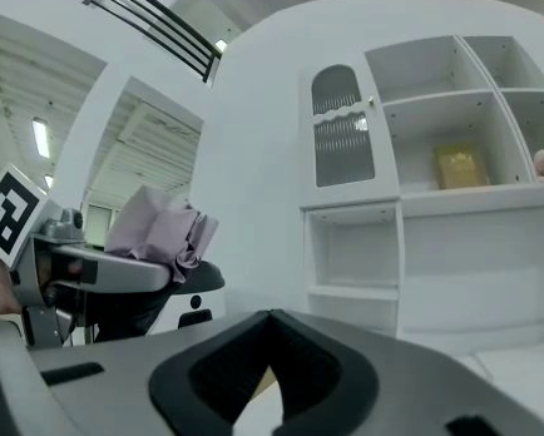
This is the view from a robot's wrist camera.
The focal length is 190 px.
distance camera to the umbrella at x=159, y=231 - 15 cm
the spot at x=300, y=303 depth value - 79 cm
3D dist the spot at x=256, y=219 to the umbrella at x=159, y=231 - 87 cm
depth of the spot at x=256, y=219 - 102 cm
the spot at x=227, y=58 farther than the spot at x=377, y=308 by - 116 cm
